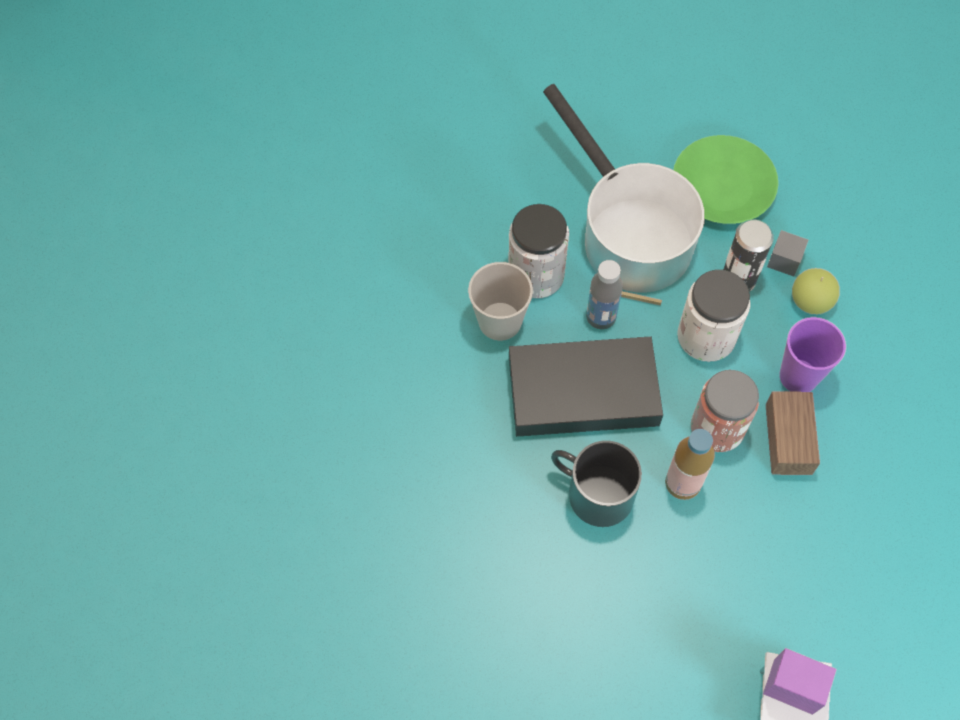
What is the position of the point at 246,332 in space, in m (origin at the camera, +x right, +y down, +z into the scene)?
(-0.347, -0.041, 1.830)

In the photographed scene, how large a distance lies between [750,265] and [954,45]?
0.622 meters

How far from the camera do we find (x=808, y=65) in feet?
6.665

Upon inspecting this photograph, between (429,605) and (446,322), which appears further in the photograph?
(446,322)

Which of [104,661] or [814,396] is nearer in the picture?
[104,661]

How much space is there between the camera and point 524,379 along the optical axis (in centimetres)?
174.7

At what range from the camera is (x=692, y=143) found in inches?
76.30

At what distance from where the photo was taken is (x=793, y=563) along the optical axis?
167.3 centimetres

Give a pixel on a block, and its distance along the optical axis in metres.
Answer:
(799, 681), 1.476 metres

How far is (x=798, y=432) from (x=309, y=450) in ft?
2.246

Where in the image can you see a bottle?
(604, 296)

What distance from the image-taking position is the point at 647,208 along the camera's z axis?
191.2cm

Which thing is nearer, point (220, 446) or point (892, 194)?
point (220, 446)

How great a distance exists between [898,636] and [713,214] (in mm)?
675

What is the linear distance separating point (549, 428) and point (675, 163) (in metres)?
0.490

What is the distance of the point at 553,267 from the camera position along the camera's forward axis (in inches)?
69.75

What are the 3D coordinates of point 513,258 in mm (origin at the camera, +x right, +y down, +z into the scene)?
(48, -146, 1778)

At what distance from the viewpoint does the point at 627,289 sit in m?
1.850

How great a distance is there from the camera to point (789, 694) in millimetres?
1486
